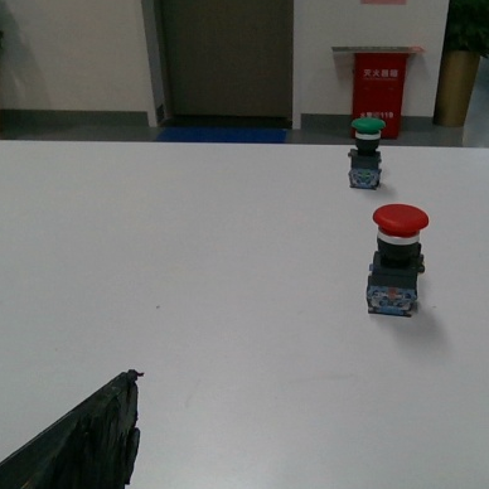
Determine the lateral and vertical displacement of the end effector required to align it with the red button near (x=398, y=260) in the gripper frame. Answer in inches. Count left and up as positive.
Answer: [-2.4, -3.7]
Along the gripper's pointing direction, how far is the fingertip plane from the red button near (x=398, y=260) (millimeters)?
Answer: 228
